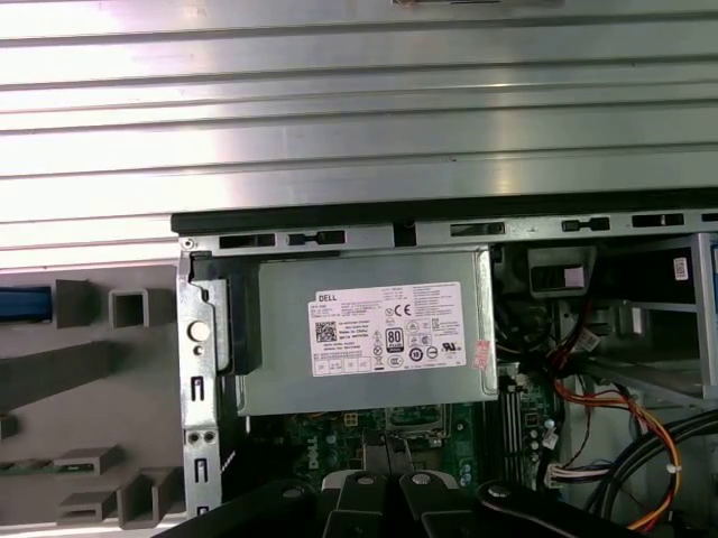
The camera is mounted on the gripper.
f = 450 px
### Quick one: depth of the disk at pixel 24,304?
(a) 0.11 metres
(b) 0.18 metres
(c) 0.52 metres
(d) 0.31 metres
(d)

### Quick one: depth of the point at 638,174?
(a) 2.53 metres
(b) 0.72 metres
(c) 0.39 metres
(d) 1.35 metres
(c)

### Quick one: depth of the point at 416,457?
(a) 0.77 metres
(b) 0.17 metres
(c) 0.36 metres
(c)

